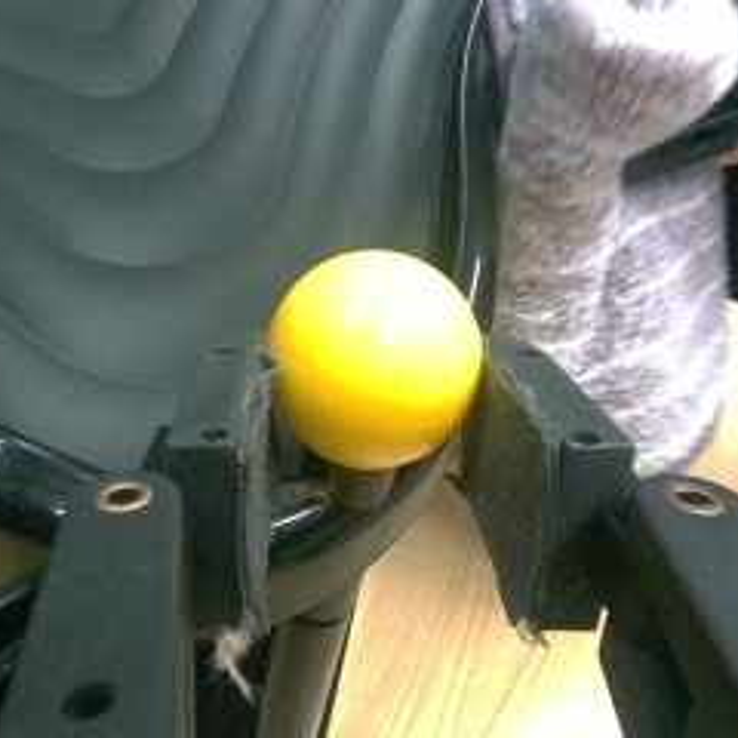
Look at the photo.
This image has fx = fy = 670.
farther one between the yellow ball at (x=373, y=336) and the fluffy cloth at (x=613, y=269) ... The fluffy cloth
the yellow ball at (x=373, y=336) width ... 2.7 cm
